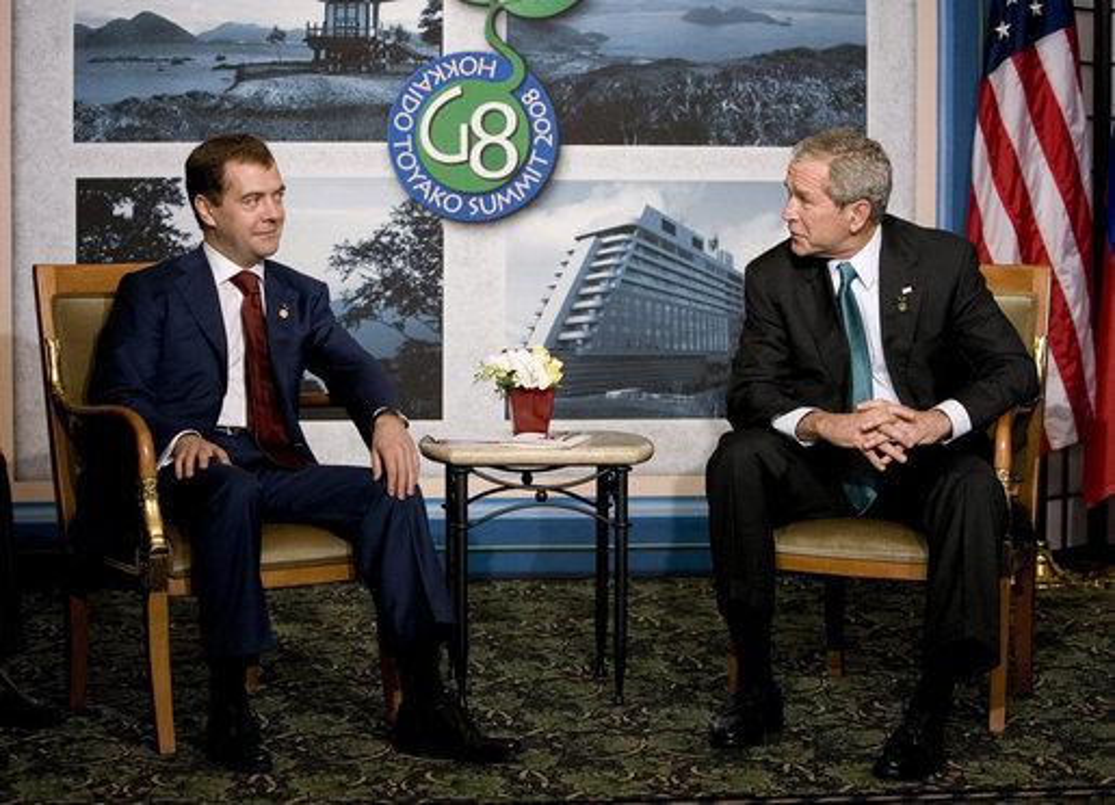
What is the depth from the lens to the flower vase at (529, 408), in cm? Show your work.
Opposite edges: (532, 388), (532, 433)
Actual size across the line of sight ≈ 11.2 cm
Apparent size = 433 - 388 = 45 px
Focal length ≈ 1360 px
Depth = focal length × actual size / apparent size = 1360 × 11.2 / 45 = 338.5 cm
